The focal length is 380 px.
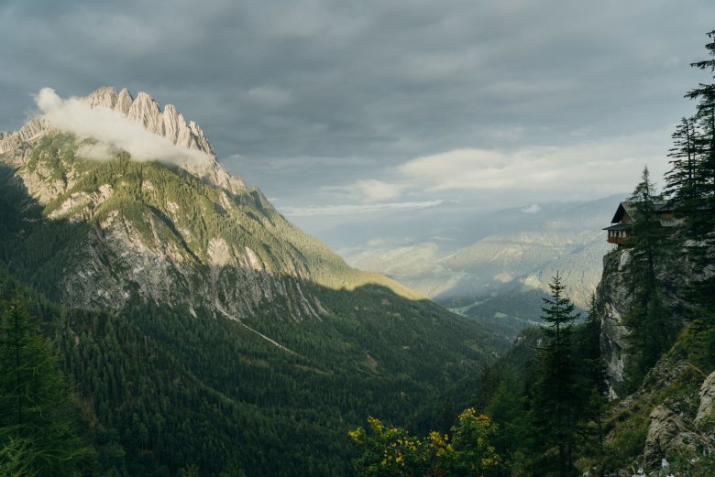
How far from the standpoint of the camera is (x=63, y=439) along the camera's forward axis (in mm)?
30844

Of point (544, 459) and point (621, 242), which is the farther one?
point (621, 242)

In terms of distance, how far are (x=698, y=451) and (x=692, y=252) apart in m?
29.5

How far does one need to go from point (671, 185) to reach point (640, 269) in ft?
36.8

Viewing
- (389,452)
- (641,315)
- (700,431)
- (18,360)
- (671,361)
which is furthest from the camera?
(641,315)

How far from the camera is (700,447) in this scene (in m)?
13.8

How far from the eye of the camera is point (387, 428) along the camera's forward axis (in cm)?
2497

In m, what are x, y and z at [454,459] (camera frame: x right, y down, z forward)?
(5.96, 13.61, 23.61)

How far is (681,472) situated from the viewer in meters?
12.3

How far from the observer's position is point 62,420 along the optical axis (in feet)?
105

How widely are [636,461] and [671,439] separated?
271 cm

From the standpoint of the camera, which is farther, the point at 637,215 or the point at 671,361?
the point at 637,215

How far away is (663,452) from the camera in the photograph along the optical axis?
18703 millimetres

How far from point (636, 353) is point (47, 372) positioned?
62.7 m

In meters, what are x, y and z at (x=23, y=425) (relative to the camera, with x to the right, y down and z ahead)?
(-23.71, 13.27, 27.19)

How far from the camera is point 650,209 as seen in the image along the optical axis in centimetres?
5072

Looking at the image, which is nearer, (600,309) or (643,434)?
(643,434)

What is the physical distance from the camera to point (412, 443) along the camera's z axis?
24078mm

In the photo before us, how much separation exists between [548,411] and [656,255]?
32.4m

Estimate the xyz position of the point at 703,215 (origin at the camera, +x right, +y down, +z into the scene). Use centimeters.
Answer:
(3000, -199, 3322)

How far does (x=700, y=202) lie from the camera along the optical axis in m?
33.2

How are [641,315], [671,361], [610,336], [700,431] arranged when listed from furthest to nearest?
[610,336] > [641,315] > [671,361] > [700,431]

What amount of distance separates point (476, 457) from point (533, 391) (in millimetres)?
6151
